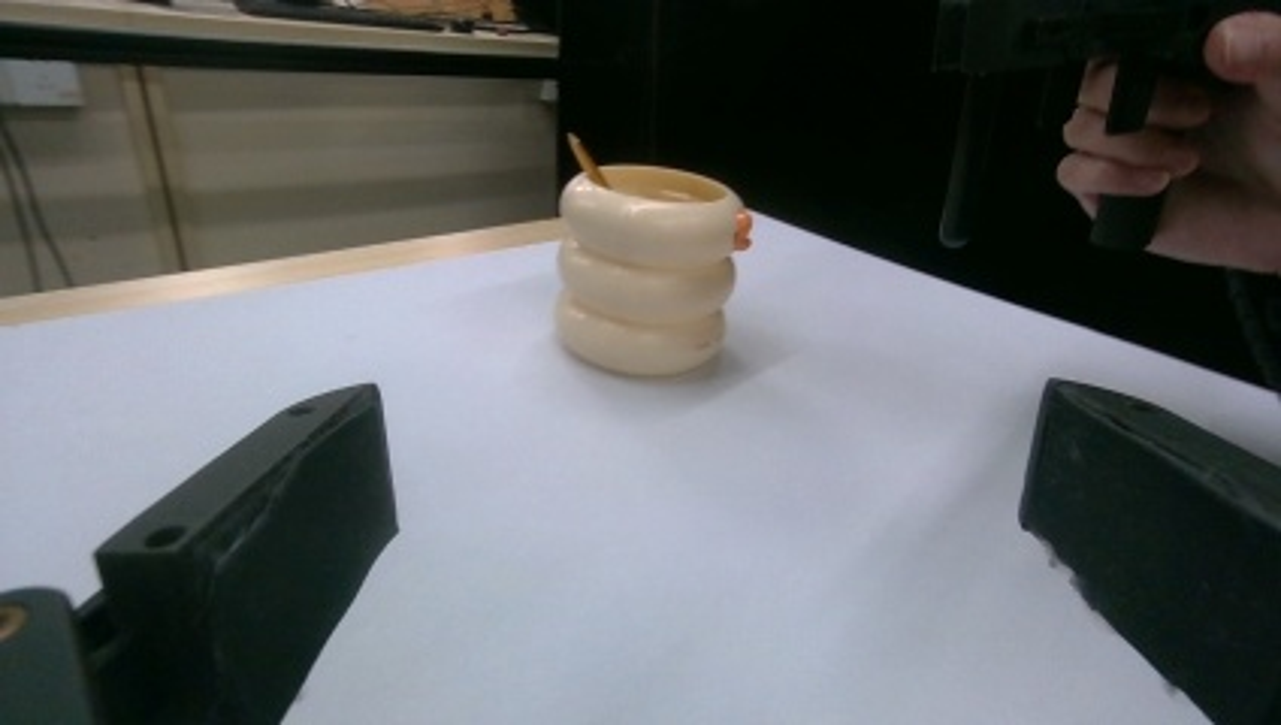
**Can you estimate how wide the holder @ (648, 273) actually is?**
The holder @ (648, 273): about 93 millimetres.

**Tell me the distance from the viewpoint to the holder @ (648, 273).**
Roughly 336 millimetres.

